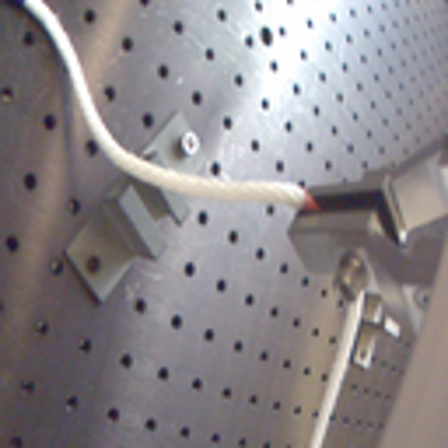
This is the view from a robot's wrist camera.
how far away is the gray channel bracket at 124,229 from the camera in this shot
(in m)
0.180 m
